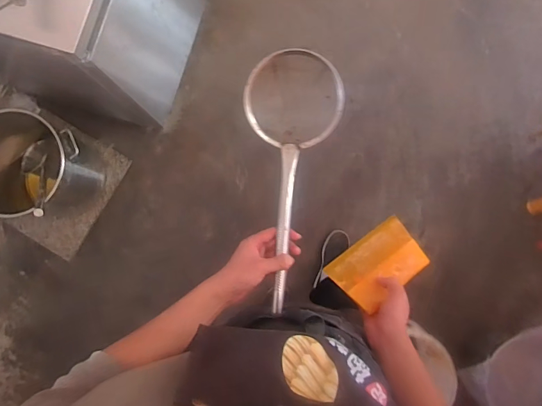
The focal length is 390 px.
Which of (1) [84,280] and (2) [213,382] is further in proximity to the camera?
(1) [84,280]

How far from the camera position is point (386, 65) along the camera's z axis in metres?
1.688

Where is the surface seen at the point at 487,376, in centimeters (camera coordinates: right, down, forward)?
(72.6, 58.4, 129.6)

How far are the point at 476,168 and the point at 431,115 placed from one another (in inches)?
11.33

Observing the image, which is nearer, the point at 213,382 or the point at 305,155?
the point at 213,382

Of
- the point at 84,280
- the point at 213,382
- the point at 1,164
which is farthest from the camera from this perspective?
the point at 84,280

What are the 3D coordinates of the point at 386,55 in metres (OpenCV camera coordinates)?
(0.508, -0.649, 1.697)

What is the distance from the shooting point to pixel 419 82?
1.665 metres

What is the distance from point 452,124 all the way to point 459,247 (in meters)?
0.518

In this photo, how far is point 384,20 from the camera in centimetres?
171.4

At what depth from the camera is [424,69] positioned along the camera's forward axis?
1.663 meters

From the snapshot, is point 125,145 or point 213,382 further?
point 125,145

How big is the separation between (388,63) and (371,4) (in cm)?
28.5

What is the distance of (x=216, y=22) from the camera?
1695 millimetres

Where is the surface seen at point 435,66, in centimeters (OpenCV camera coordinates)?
(70.7, -58.3, 165.4)

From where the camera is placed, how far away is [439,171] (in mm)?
1634

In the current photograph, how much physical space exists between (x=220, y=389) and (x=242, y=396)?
0.025m

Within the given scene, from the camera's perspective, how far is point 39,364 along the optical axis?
1.707 meters

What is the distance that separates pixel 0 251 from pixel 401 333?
1.789m

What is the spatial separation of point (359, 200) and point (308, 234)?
25.9cm

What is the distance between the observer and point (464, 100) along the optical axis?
63.62 inches

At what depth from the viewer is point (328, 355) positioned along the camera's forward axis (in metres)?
0.465

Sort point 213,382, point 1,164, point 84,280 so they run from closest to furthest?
point 213,382 → point 1,164 → point 84,280
